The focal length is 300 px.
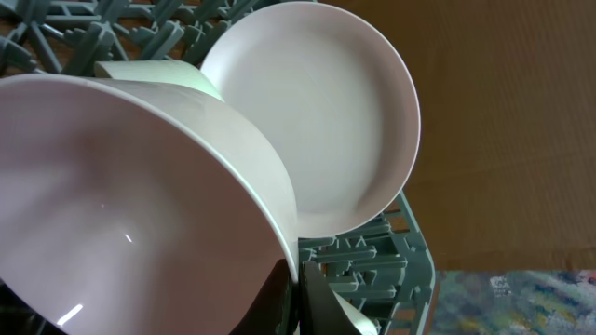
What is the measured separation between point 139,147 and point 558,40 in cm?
55.9

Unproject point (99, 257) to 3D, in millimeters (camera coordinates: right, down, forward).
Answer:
(-88, 41, 134)

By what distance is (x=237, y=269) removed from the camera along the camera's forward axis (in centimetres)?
13.6

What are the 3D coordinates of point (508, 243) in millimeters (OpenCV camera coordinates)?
(382, 138, 534)

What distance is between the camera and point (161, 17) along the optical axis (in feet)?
0.956

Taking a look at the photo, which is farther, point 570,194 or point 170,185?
point 570,194

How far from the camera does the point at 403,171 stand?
221 mm

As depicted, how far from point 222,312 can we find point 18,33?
0.772 ft

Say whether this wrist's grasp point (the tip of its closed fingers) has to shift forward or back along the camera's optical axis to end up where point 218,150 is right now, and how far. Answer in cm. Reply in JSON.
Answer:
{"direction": "back", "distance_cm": 2.1}

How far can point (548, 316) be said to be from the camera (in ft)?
1.771

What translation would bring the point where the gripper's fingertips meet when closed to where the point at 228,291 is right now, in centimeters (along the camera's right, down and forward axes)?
(-3.0, 2.1, 4.0)

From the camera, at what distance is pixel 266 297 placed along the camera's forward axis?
67 mm

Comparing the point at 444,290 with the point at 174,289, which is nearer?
the point at 174,289

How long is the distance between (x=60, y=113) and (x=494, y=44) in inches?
22.09

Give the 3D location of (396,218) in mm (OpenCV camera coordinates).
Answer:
(137, 71, 408)

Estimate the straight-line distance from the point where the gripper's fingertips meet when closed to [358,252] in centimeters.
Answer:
25.0

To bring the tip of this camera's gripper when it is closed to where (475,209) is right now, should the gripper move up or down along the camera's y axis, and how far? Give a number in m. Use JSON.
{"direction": "down", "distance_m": 0.045}

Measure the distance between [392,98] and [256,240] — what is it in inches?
5.88

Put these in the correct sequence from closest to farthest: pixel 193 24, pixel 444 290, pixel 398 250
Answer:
pixel 193 24 < pixel 398 250 < pixel 444 290

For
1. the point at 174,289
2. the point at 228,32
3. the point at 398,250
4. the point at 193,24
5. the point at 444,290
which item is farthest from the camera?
the point at 444,290

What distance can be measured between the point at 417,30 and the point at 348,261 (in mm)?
412

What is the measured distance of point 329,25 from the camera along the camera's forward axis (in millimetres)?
220

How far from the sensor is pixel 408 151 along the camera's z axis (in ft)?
0.713

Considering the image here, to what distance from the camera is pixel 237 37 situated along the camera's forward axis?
0.235 meters

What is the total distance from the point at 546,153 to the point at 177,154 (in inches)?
21.94

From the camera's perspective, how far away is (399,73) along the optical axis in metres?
0.206

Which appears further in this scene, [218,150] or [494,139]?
[494,139]
